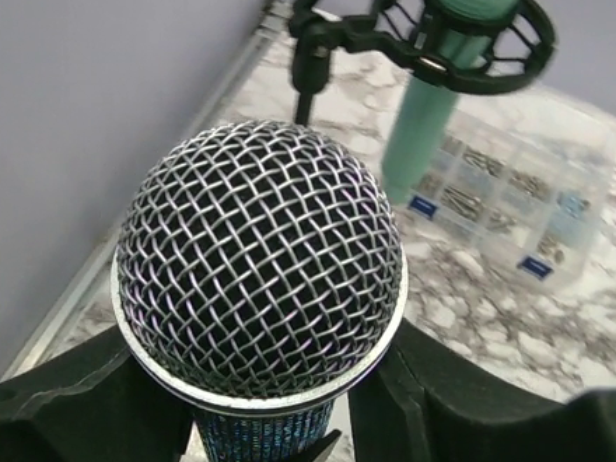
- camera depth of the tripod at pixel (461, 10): 10.6 inches
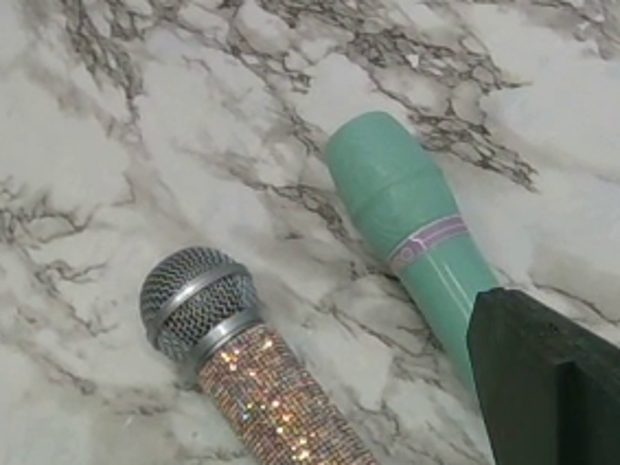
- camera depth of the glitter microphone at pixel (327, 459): 13.0 inches
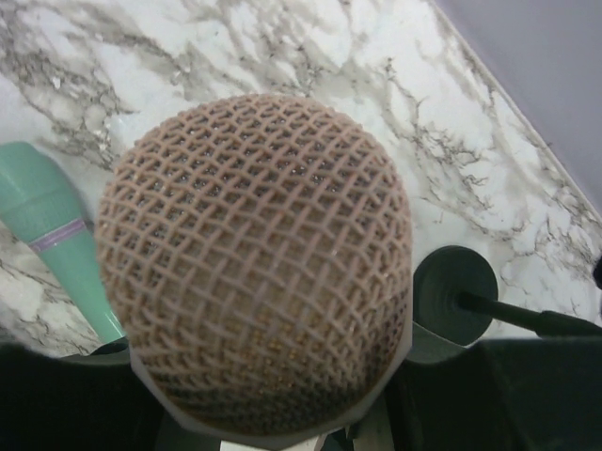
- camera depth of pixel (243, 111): 3.0 inches
